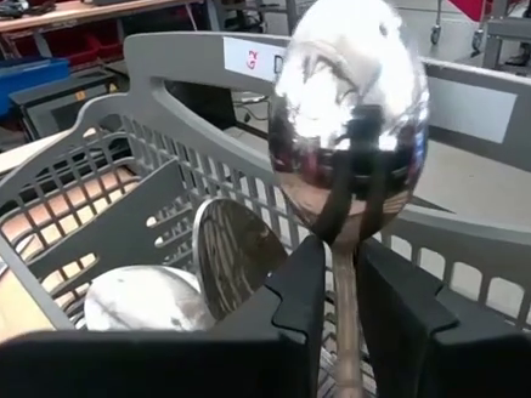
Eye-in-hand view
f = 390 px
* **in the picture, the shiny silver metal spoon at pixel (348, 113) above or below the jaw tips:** above
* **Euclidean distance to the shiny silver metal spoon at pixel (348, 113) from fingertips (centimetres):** 4.2
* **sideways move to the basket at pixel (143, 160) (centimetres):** left by 11.2
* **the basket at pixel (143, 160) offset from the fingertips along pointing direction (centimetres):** 14.1
